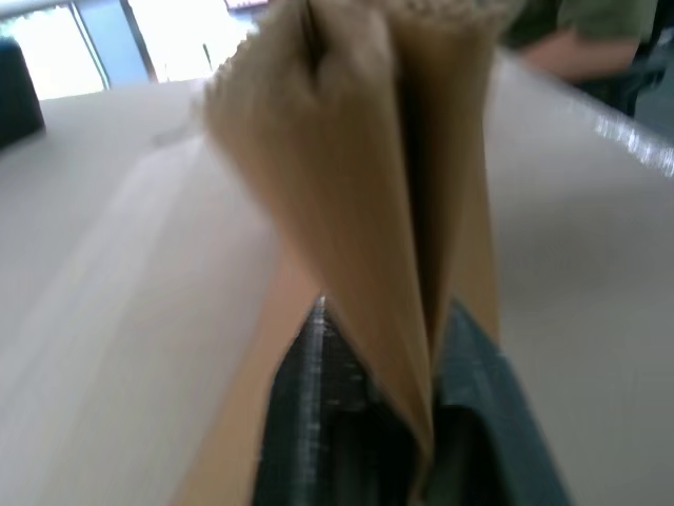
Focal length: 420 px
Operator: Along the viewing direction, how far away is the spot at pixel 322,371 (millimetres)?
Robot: 63 mm
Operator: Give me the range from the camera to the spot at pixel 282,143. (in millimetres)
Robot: 71 mm
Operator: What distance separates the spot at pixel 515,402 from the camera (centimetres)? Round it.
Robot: 6 cm
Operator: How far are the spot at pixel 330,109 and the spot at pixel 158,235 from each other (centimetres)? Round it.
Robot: 24 cm
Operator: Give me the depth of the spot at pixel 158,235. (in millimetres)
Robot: 272 mm
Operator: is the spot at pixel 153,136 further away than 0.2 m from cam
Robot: yes
